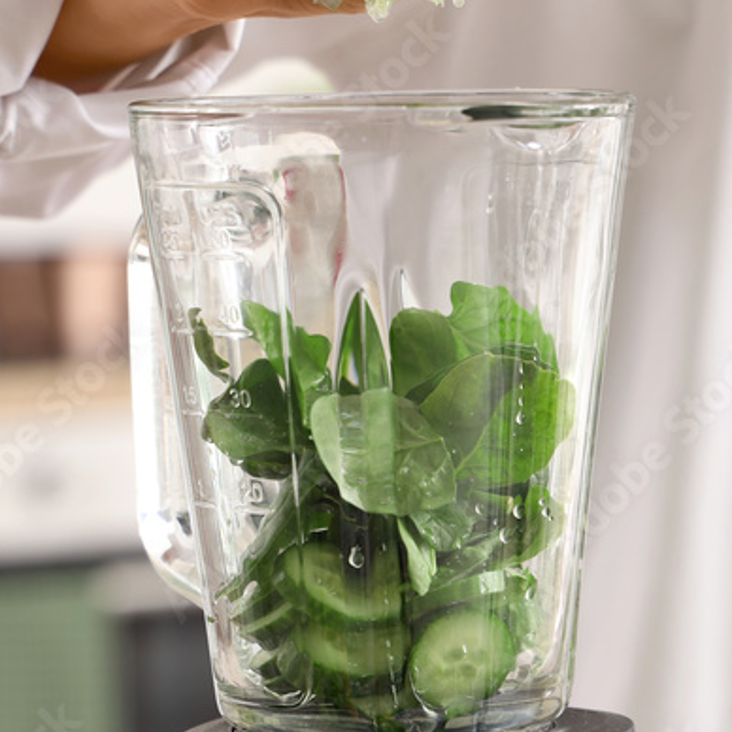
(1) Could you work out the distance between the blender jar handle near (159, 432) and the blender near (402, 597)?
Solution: That's roughly 13.1 centimeters.
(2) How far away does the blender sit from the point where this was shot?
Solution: Depth: 91.0 centimeters.
